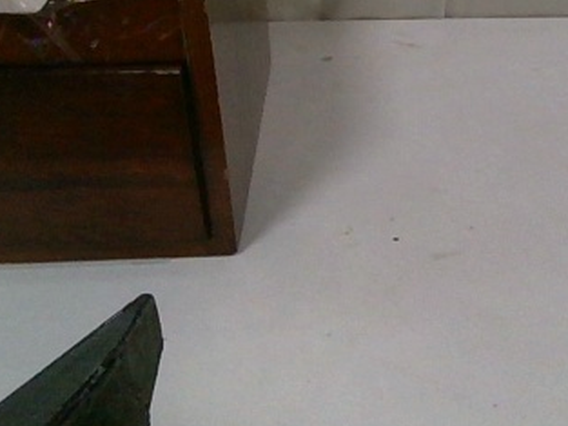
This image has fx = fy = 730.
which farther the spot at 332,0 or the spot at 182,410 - the spot at 332,0
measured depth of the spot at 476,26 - 65 cm
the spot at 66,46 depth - 33 cm
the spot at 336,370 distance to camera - 34 cm
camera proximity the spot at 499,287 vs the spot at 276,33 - the spot at 499,287
